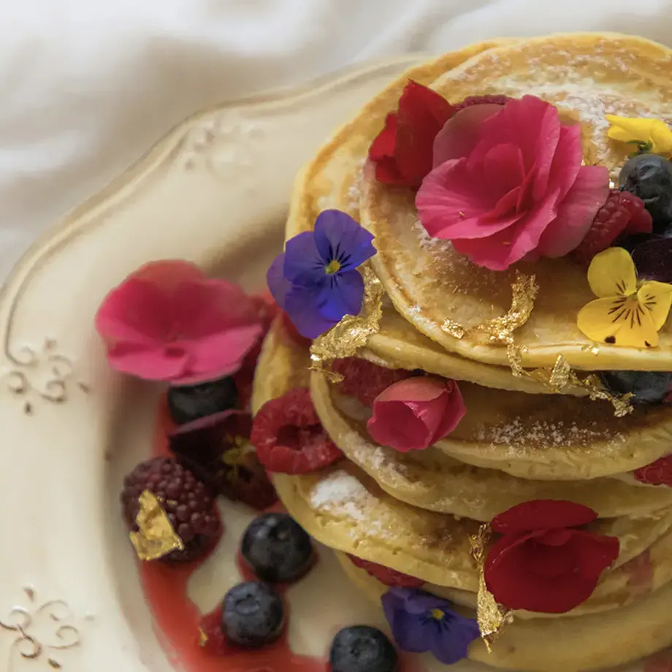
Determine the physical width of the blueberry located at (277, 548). 15 millimeters
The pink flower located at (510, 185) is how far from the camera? 232 millimeters
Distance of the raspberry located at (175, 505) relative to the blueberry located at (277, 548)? 25 millimeters
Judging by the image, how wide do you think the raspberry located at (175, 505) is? 20 millimeters
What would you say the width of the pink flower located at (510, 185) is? 35 millimeters
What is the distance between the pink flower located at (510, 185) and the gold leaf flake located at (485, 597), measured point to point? 83 millimeters
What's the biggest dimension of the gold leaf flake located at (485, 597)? 25 millimeters
